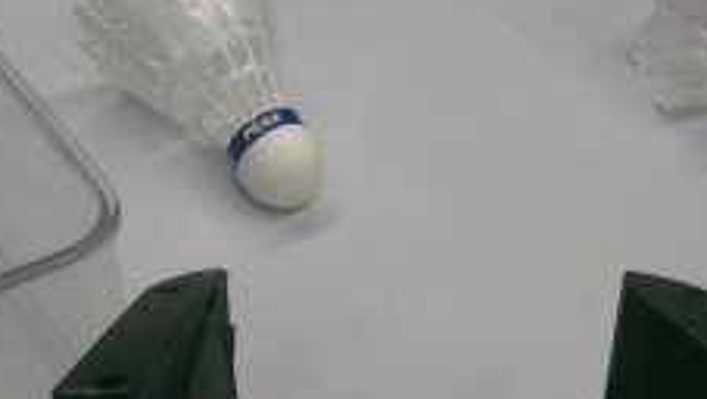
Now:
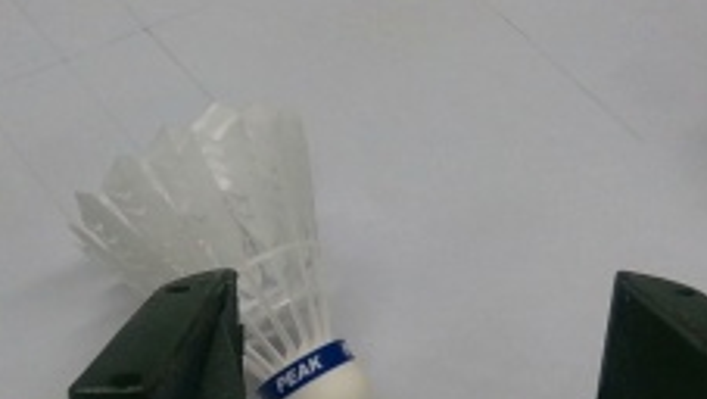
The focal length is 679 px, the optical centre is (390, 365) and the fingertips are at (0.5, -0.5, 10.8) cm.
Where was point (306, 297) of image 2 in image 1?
[265, 72]
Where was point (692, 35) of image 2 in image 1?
out of view
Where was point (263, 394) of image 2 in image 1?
[233, 147]
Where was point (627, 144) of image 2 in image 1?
[539, 49]
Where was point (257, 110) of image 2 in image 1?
out of view
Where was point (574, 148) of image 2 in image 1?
[494, 49]
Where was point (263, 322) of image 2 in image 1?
[228, 86]
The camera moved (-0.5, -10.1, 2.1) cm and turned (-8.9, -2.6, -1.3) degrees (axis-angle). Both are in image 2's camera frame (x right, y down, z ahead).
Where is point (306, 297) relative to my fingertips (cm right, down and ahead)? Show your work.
Same point in image 1: (265, 72)
Lens distortion: small
Corrected for the turn = (265, 72) rotated by (8.9, 2.6, 1.3) degrees = (296, -63)
Shift in y = -63 - 297 = -360 px
Pixels from centre = -63 - 365 = -428 px
Depth = (focal length * move down - pixels from centre * move ahead) / shift = (679 * (-10.1) - (-428) * 2.1) / (-360) = (-6857.9 - (-898.8)) / (-360) = -5959.1 / (-360) = 16.6 cm
Right of the camera = (x - centre x) * depth / focal length = (306 - 390) * 16.6 / 679 = -2.1 cm
Down from the camera = (y - centre y) * depth / focal length = (297 - 365) * 16.6 / 679 = -1.7 cm
Offset = (right, down, depth) - fingertips = (-2.1, -1.7, 16.6) - (0.5, -0.5, 10.8) = (-2.6, -1.2, 5.8) cm
Would closing now pinch that exact spot? no
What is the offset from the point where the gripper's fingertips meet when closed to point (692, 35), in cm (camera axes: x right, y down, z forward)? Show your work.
Same point in image 1: out of view, so can't triangulate
Depth by eye ≈ 28.2 cm
Right of the camera ≈ 12.7 cm
Down from the camera ≈ -13.9 cm
Offset = (right, down, depth) - fingertips = (12.7, -13.9, 28.2) - (0.5, -0.5, 10.8) = (12.2, -13.4, 17.4) cm
Would closing now pinch that exact spot? no
